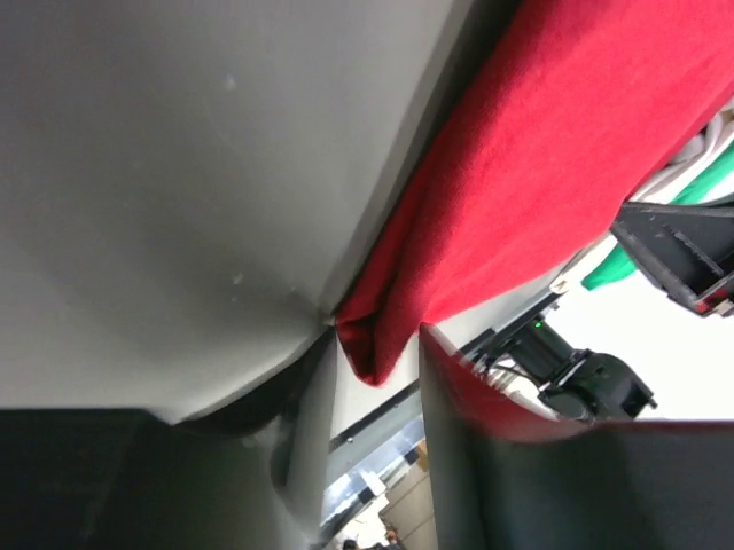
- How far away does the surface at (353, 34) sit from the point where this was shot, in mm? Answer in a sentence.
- Measured from the camera, the surface at (353, 34) is 68 mm away.
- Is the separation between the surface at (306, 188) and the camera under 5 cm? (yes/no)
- no
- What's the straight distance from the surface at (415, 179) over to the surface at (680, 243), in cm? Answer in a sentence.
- The estimated distance from the surface at (680, 243) to the surface at (415, 179) is 26.5 cm.
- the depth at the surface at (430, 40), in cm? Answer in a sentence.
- The estimated depth of the surface at (430, 40) from the camera is 8.0 cm.
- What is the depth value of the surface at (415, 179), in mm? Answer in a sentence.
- From where the picture was taken, the surface at (415, 179) is about 113 mm away.
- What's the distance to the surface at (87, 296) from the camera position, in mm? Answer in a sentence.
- The surface at (87, 296) sits 72 mm from the camera.
